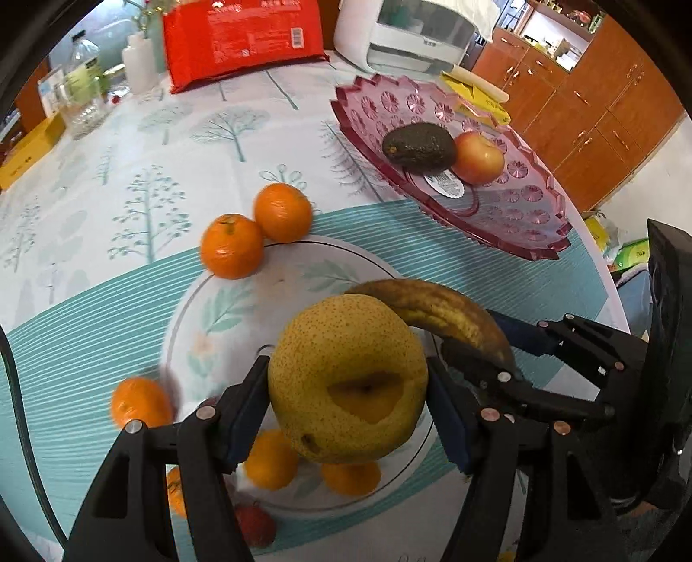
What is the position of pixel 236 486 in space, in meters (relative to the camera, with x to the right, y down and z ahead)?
(-0.068, 0.122, 0.126)

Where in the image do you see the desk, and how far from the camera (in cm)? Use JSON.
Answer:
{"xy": [129, 182], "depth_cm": 19.1}

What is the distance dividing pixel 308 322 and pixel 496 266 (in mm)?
227

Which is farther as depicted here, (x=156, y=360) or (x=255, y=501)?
(x=156, y=360)

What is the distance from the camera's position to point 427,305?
154 millimetres

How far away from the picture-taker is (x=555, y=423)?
6.4 cm

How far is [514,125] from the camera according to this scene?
132.8cm

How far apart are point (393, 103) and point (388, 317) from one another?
287 mm

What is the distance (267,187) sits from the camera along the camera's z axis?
17.2cm

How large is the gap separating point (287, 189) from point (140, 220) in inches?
5.58

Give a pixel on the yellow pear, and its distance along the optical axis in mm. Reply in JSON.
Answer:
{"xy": [348, 378], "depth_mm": 89}

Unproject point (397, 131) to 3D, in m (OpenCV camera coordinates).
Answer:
(0.051, -0.157, 0.220)

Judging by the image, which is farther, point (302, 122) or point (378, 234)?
point (302, 122)

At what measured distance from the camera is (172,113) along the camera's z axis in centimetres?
24.2

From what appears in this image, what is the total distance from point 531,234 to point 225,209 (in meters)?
0.285

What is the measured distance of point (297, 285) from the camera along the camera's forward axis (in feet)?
0.618

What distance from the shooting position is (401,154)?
226 millimetres

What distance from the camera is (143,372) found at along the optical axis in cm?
13.8

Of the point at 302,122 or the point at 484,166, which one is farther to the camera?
the point at 302,122
